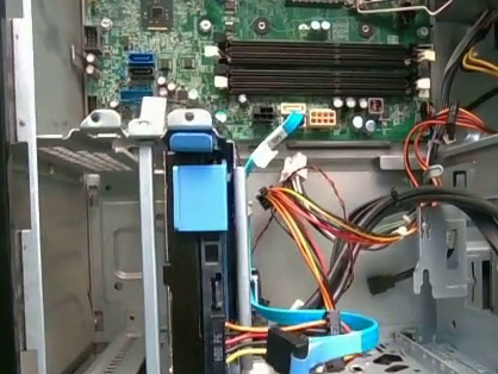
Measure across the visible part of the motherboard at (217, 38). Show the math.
True size ≈ 24.0 cm
Opposite edges: (85, 38), (429, 38)
Size in pixels = 429 − 85 = 344 px
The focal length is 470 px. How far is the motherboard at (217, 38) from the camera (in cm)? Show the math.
Distance from the camera = focal length × true size / size in pixels = 470 × 24.0 / 344 = 32.8 cm
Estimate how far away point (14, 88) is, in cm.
16.9
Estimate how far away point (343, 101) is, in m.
0.333
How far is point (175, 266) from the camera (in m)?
0.192
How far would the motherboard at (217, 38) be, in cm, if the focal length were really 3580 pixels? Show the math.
Distance from the camera = focal length × true size / size in pixels = 3580 × 24.0 / 344 = 249.8 cm
